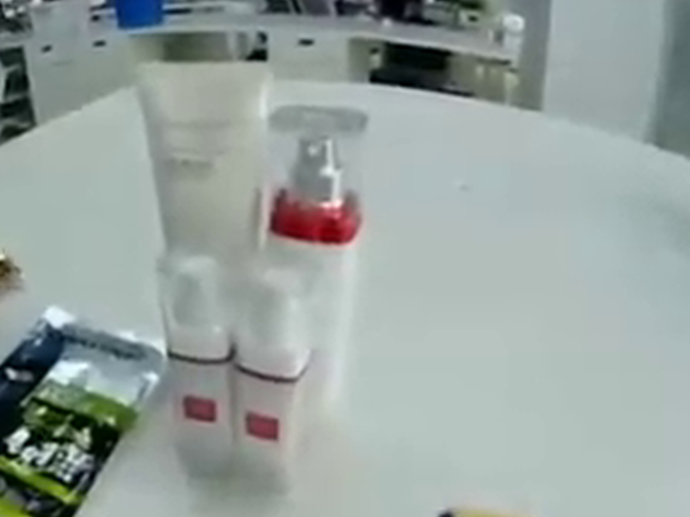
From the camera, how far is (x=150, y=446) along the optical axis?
9.52 inches

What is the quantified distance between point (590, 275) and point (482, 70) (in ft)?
9.663

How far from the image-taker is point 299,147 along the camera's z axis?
0.658 ft

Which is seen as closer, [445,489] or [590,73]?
[445,489]

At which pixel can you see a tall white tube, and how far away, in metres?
[207,171], 0.210 metres

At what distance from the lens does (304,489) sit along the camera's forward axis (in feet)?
0.769

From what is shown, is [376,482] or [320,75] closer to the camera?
[376,482]

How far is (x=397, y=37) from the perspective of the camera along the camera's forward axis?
2.327 m

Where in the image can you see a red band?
[316, 234]

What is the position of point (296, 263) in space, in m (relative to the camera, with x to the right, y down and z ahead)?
(-0.020, 0.002, 0.209)

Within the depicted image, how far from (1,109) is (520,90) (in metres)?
3.367

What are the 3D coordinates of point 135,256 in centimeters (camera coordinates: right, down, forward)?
(-17.9, -0.3, 40.7)

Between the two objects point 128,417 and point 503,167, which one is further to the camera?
point 503,167

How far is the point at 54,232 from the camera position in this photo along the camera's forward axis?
0.435 meters

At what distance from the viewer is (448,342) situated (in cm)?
34.8

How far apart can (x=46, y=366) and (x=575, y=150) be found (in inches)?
35.06

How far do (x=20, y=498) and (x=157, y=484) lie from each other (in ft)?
0.240

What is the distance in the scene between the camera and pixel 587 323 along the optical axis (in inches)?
15.29

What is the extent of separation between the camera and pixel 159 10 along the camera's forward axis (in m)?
2.632
